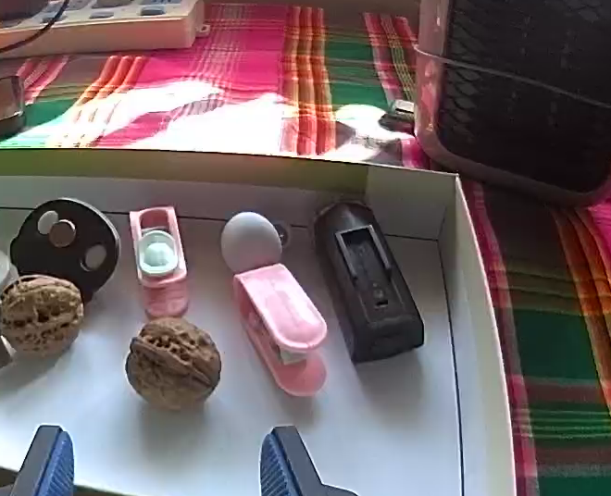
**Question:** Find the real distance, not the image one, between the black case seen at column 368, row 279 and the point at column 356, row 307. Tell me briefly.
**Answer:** Roughly 1.2 centimeters in a straight line.

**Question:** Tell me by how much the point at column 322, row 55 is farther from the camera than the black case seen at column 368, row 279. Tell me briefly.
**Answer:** 20.7 centimeters farther.

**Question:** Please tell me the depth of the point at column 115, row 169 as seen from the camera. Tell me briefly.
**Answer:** Somewhere near 23.1 centimeters.

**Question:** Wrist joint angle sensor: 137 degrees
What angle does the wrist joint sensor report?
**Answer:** 137 degrees

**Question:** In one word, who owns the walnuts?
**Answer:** Unknown

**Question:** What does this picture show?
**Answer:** A shallow white box holding two walnuts, pink plastic items, a white ball and some black objects sits on a bright plaid cloth, with gripper tips at the bottom edge.

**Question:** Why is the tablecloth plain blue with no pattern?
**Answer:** The tablecloth isn't plain blue; it has a colorful plaid pattern with pink, green and orange.

